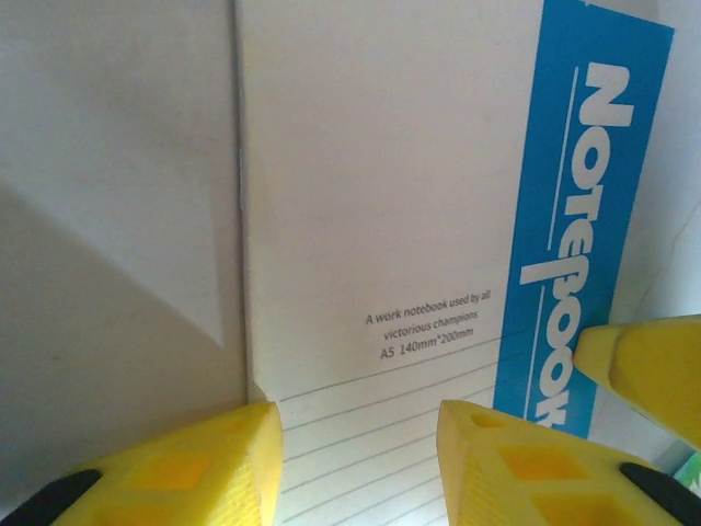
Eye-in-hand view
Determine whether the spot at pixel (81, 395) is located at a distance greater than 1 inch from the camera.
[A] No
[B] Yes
[B]
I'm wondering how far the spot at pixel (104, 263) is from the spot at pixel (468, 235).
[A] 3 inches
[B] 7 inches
[A]
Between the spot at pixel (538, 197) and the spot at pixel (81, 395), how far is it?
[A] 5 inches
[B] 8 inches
[A]
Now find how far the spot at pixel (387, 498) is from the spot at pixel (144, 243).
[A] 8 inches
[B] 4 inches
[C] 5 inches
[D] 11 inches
[B]
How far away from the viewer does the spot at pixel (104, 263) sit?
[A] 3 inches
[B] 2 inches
[A]
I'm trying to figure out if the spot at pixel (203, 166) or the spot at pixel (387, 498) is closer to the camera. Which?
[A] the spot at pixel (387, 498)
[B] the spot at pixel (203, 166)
[B]
